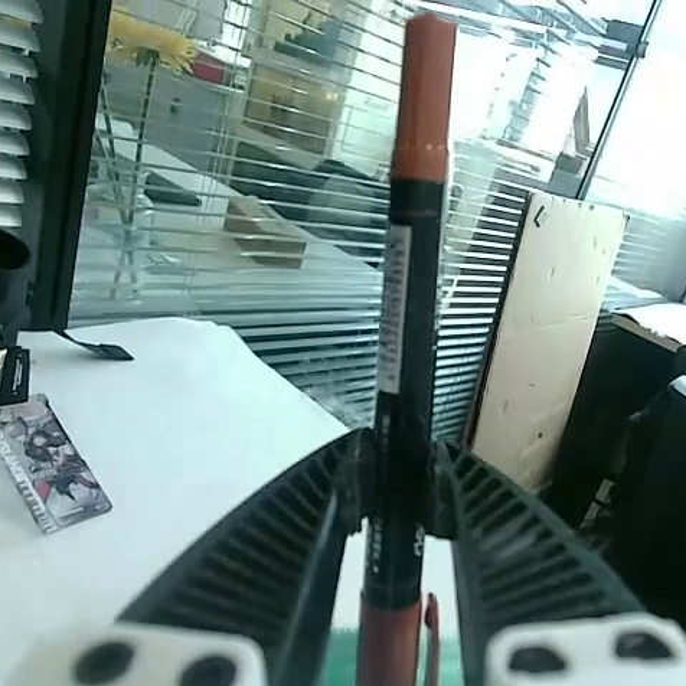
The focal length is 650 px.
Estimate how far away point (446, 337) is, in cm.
121.7
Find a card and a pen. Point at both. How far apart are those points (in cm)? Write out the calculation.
Card: pixel (41, 454), depth: about 43.0 cm
Pen: pixel (407, 288), depth: about 12.4 cm
Difference in the image plane: about 26.5 cm
Depth difference = 43.0 - 12.4 = 30.6 cm
Distance = sqrt(difference in the image plane^2 + depth difference^2) = sqrt(26.5^2 + 30.6^2) = 40.5 cm
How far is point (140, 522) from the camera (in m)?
0.443
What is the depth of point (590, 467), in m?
1.695
